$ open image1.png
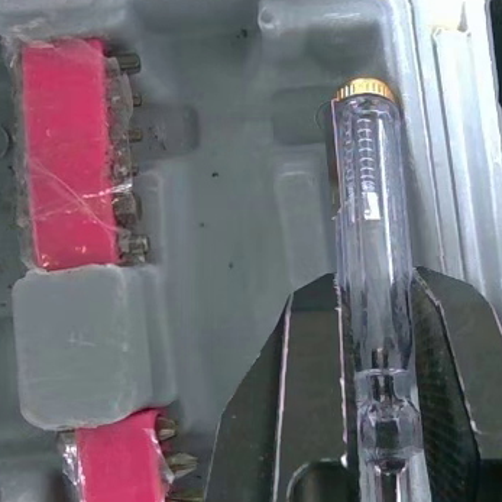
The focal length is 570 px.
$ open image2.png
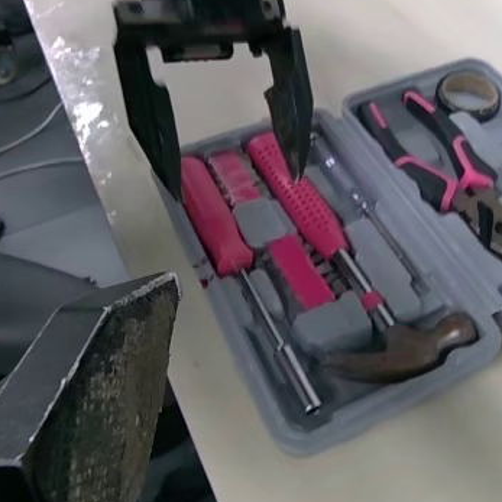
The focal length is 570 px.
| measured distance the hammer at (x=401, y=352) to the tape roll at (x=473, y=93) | 21 cm |
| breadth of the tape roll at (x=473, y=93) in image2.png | 4 cm |
